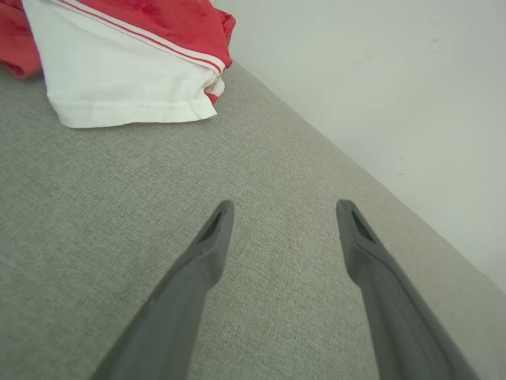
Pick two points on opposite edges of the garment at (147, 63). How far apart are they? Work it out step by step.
True size ≈ 14.1 cm
Edges: (42, 63), (230, 63)
Size in the image = 230 - 42 = 188 px
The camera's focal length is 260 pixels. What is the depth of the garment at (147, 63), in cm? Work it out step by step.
Depth = focal length × true size / size in the image = 260 × 14.1 / 188 = 19.5 cm
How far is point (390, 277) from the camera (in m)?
0.070
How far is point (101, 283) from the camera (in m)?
0.130
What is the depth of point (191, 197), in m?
0.182
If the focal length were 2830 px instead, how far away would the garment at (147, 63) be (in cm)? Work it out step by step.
Depth = focal length × true size / size in the image = 2830 × 14.1 / 188 = 212.2 cm
